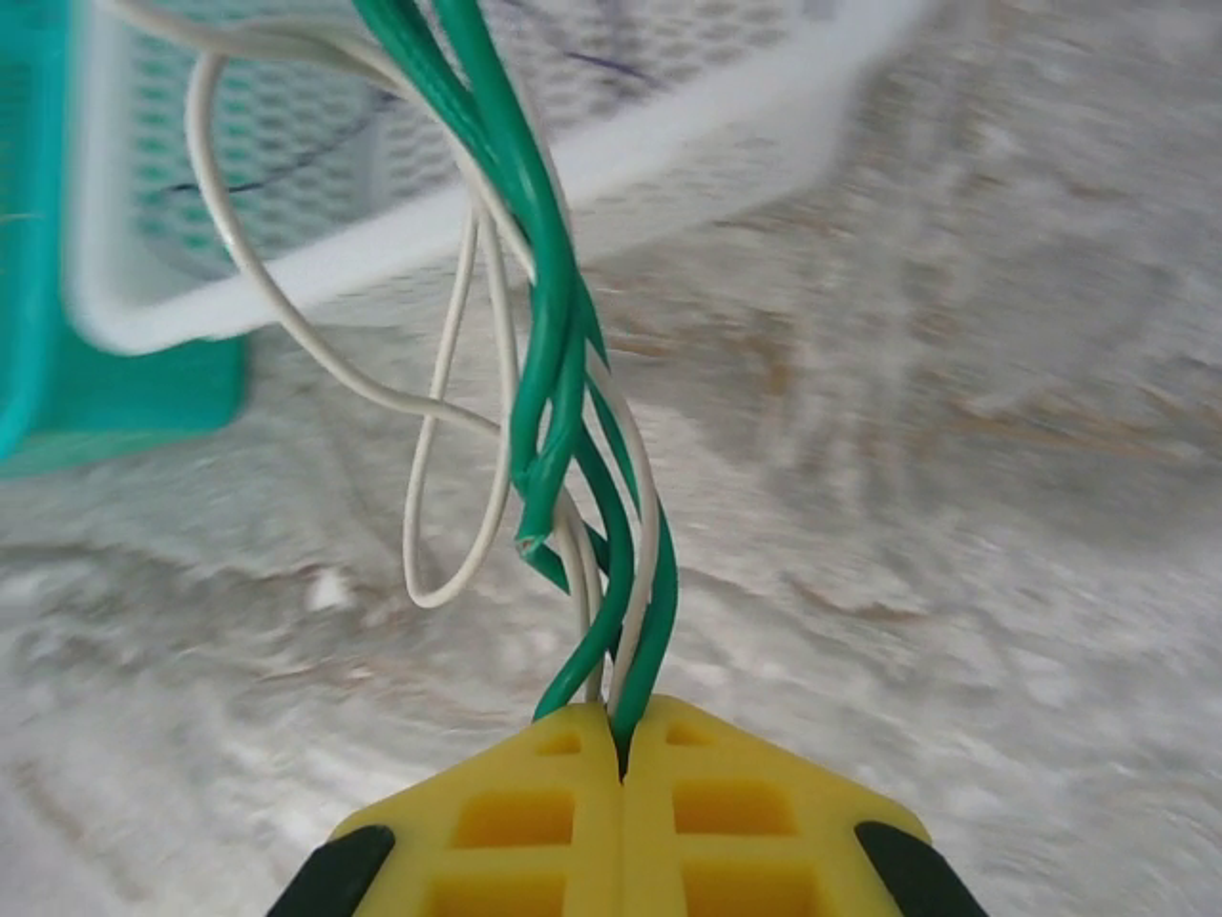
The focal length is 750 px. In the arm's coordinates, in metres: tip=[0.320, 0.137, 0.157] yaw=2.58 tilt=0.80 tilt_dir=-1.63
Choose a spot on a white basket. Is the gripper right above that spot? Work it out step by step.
White basket: at (728, 125)
Spot straight below the gripper: (835, 679)
Error right in the image ~ 0.008 m, after correcting for the viewing angle (in raw pixels, the point is left of the landing spot)
Error up in the image ~ 0.110 m
Image right, in the arm's axes = (cos(yaw), sin(yaw)) = (cos(2.58), sin(2.58)) = (-0.846, 0.533)
Image up, in the arm's axes = (-sin(yaw), cos(yaw)) = (-0.533, -0.846)
Move = error right * image right + error up * image up = 0.008 * (-0.846, 0.533) + 0.110 * (-0.533, -0.846) = (-0.065, -0.089) m
Goal = tip + move = (0.320, 0.137) + (-0.065, -0.089) = (0.255, 0.048) m
Length of the move = sqrt((-0.065)**2 + (-0.089)**2) = 0.110 m
Lined up (within 0.02 m)? 0.110 >= 0.02, so no
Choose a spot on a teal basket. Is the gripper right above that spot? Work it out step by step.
Teal basket: at (79, 405)
Spot straight below the gripper: (835, 679)
Error right in the image ~ -0.234 m
Error up in the image ~ 0.095 m
Image right, in the arm's axes = (cos(yaw), sin(yaw)) = (cos(2.58), sin(2.58)) = (-0.846, 0.533)
Image up, in the arm's axes = (-sin(yaw), cos(yaw)) = (-0.533, -0.846)
Move = error right * image right + error up * image up = -0.234 * (-0.846, 0.533) + 0.095 * (-0.533, -0.846) = (0.147, -0.205) m
Goal = tip + move = (0.320, 0.137) + (0.147, -0.205) = (0.467, -0.068) m
Length of the move = sqrt(0.147**2 + (-0.205)**2) = 0.252 m
Lined up (within 0.02 m)? 0.252 >= 0.02, so no
